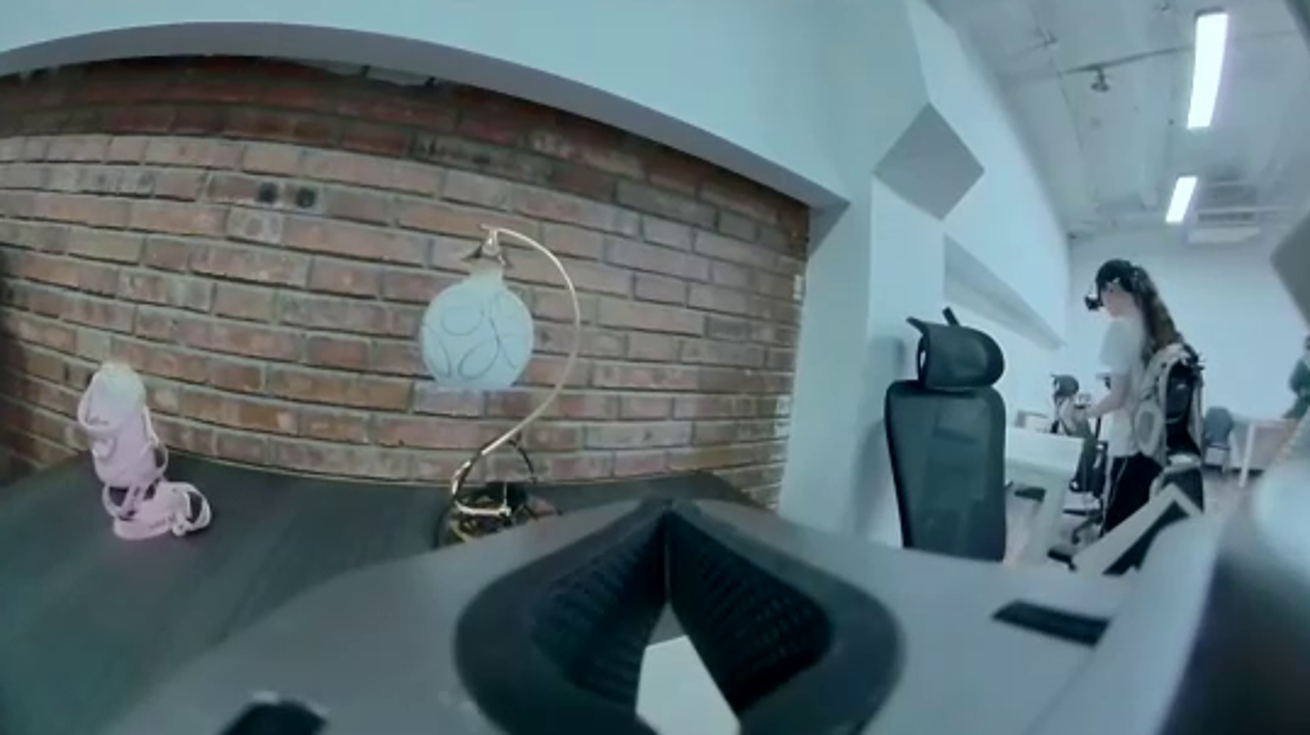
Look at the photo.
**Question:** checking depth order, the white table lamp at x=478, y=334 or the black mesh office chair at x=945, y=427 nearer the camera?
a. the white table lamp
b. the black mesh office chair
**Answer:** a

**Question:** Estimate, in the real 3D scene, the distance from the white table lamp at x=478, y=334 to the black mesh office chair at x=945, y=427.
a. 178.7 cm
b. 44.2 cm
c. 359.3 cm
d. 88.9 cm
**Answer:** d

